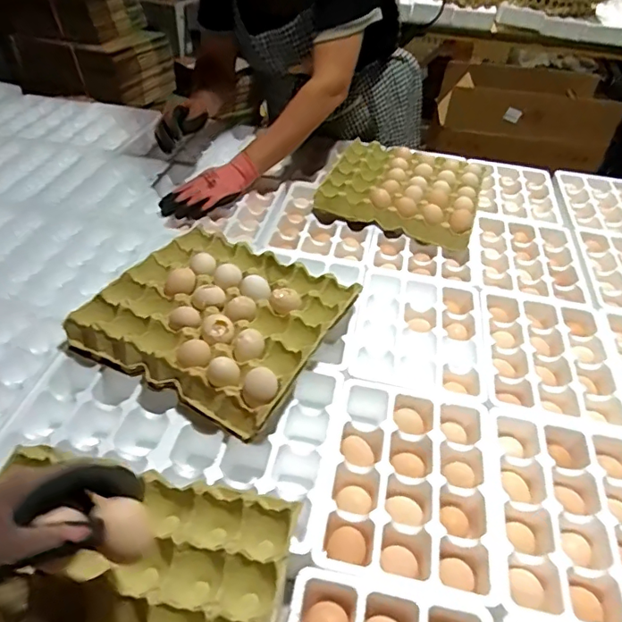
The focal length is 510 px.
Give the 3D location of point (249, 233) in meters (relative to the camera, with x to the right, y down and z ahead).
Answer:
(-0.108, -0.137, 0.895)

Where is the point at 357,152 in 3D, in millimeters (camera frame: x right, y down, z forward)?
(100, -336, 1073)

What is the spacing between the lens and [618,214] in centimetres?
105.5

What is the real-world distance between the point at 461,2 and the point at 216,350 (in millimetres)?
2424

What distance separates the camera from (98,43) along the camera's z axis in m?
1.249

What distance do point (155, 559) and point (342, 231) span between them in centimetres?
64.2

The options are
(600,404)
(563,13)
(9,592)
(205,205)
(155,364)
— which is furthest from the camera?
(563,13)

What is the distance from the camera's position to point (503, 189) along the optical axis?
1107 millimetres

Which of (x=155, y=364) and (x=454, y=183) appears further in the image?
(x=454, y=183)

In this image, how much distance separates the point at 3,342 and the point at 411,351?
0.553 m

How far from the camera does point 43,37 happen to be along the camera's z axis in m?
1.142

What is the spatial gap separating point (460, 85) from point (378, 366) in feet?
5.207

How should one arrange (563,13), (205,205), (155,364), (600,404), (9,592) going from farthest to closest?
1. (563,13)
2. (205,205)
3. (600,404)
4. (155,364)
5. (9,592)

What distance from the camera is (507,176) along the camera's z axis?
1147 millimetres

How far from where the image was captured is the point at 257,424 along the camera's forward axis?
1.851 ft

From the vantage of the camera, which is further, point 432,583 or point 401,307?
point 401,307

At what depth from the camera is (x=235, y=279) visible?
2.370 feet

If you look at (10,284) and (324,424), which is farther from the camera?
(10,284)

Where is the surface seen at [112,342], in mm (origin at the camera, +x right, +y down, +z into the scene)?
(-250, 40, 637)

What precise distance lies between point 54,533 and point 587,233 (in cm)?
101.2

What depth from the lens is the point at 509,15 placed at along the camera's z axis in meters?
2.292

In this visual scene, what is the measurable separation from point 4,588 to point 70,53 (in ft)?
3.594

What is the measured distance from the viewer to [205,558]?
1.515ft
